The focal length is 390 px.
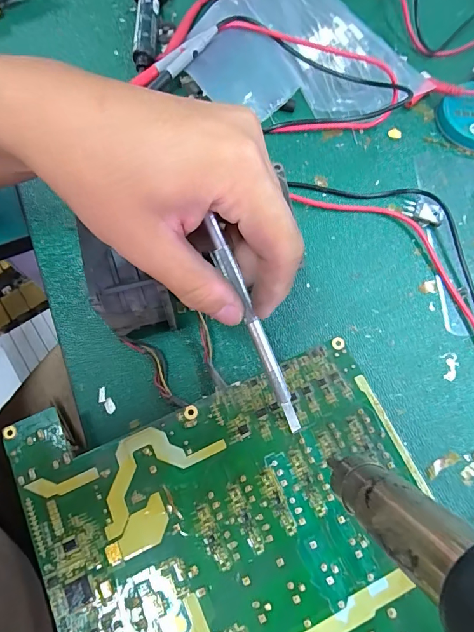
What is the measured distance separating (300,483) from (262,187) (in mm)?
154

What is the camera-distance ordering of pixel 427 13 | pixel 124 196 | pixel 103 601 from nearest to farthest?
pixel 124 196 → pixel 103 601 → pixel 427 13

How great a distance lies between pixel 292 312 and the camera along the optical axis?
281 mm

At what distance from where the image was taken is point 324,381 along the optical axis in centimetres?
23.1

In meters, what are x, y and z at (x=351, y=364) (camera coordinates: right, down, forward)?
(0.067, 0.029, 0.236)

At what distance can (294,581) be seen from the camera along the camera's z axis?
19.8 centimetres

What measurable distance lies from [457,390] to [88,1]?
0.451 metres

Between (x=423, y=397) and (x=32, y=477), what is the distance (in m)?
0.243

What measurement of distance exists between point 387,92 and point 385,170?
2.36 inches

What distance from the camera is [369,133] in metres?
0.332

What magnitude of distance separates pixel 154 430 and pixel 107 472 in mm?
32

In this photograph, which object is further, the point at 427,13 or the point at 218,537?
the point at 427,13

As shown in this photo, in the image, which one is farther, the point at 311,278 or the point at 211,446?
the point at 311,278

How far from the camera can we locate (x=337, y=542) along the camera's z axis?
8.06 inches

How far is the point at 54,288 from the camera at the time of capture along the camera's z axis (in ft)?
0.893

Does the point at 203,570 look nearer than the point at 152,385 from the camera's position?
Yes

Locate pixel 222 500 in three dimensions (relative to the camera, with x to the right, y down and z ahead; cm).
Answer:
(-0.8, 9.7, 20.7)

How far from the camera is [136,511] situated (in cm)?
20.3

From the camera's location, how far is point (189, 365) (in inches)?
10.41

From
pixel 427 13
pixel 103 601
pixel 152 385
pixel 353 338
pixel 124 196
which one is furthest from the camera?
pixel 427 13

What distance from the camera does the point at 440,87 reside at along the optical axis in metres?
0.334

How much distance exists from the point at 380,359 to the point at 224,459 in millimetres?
130

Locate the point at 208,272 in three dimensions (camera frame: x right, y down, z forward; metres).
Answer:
(-0.013, -0.020, 0.178)
